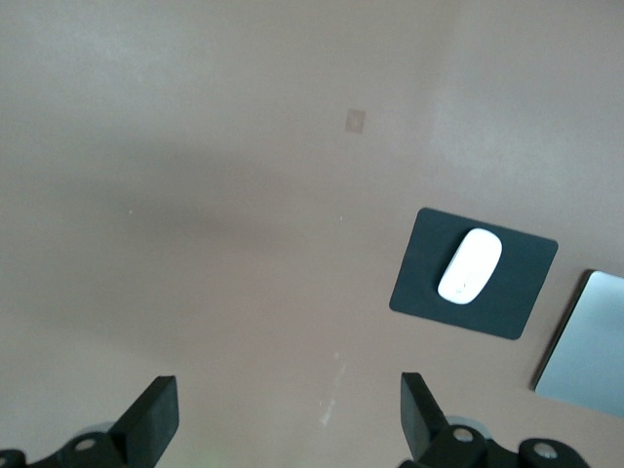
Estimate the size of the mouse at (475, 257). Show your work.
Real size: about 11.1 cm
Edges: (452, 301), (490, 232)
Size in the image = sqrt((490 - 452)^2 + (301 - 232)^2) = 79 px
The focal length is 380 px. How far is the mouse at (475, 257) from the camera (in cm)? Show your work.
Distance = focal length * real size / size in the image = 380 * 11.1 / 79 = 53.4 cm
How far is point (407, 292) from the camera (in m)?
0.56
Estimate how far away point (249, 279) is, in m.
0.57
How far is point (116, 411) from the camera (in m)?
0.64
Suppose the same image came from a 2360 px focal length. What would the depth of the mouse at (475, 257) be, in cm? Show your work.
Distance = focal length * real size / size in the image = 2360 * 11.1 / 79 = 331.6 cm
